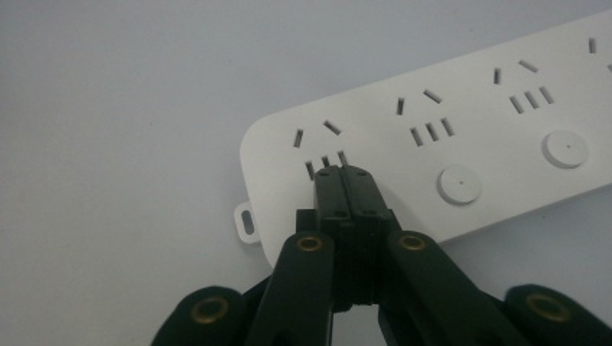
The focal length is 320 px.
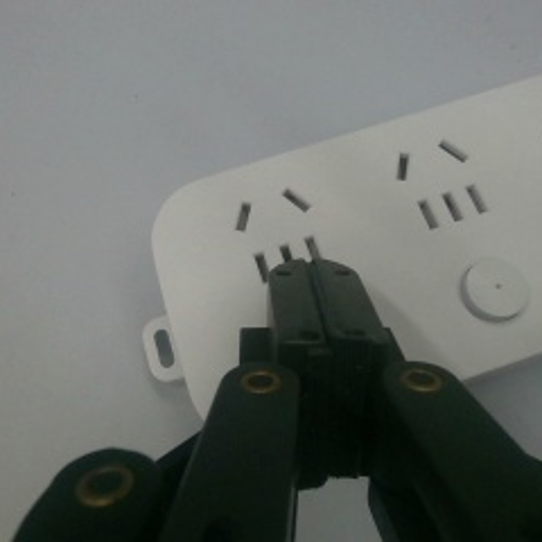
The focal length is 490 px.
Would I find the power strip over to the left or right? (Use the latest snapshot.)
right
